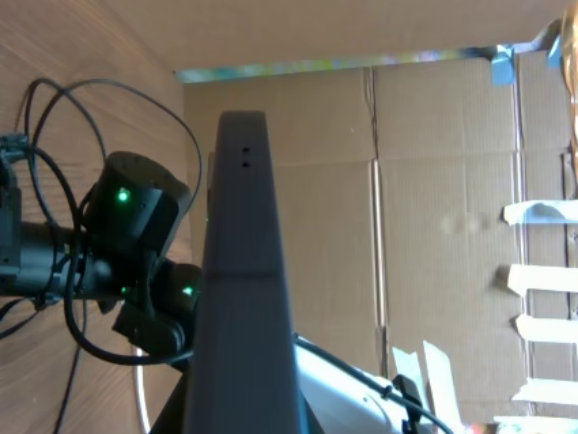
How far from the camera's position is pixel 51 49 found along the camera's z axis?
0.50 metres

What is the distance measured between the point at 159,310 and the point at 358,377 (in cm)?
17.9

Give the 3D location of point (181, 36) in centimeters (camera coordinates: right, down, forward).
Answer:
(-20.3, -34.1, 81.5)

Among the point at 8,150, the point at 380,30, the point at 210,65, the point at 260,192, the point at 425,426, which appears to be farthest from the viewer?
the point at 210,65

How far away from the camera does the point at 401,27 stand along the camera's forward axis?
34.23 inches

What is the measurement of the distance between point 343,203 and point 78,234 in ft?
2.52

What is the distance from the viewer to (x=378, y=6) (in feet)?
2.53

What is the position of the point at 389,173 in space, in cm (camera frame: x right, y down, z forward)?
(22.5, -9.9, 103.1)

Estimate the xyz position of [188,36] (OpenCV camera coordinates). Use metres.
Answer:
(-0.191, -0.342, 0.819)

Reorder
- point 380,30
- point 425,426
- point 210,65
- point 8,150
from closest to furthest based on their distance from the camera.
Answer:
1. point 8,150
2. point 425,426
3. point 380,30
4. point 210,65

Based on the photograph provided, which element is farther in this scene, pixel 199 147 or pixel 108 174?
pixel 199 147

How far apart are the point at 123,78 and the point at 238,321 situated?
727mm

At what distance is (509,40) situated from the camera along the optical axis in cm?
96.4

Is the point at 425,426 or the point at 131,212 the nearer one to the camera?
the point at 131,212

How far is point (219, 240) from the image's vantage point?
0.08 m

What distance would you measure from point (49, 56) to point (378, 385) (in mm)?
502

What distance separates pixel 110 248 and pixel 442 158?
33.65 inches

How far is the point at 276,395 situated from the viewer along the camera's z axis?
0.200 feet

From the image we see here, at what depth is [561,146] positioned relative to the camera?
1.01 m

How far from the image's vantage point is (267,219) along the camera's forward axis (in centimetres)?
8.7

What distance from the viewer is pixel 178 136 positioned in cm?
100.5

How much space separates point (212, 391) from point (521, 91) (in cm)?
112.0

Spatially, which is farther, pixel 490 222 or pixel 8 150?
pixel 490 222
